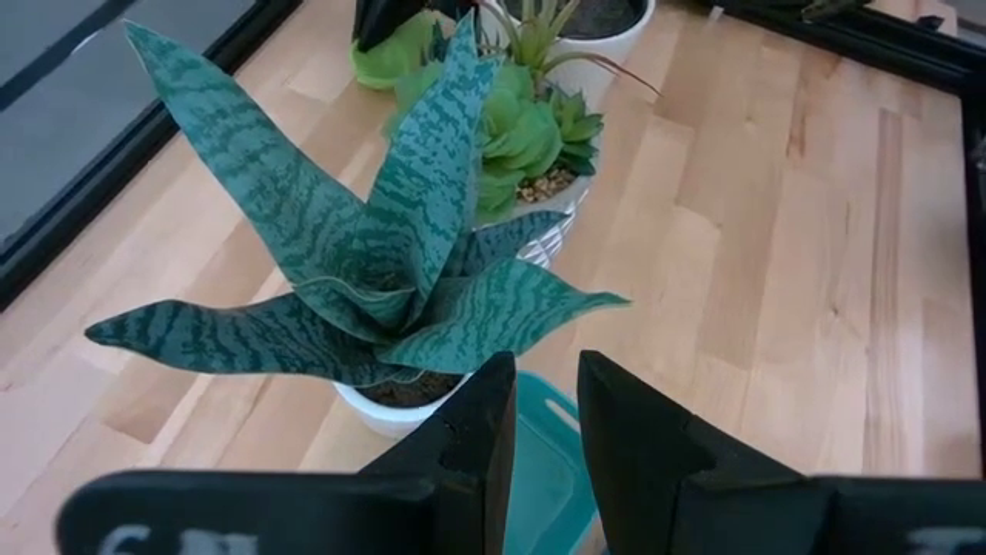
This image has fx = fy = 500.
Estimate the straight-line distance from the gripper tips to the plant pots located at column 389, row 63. It's 445 mm.
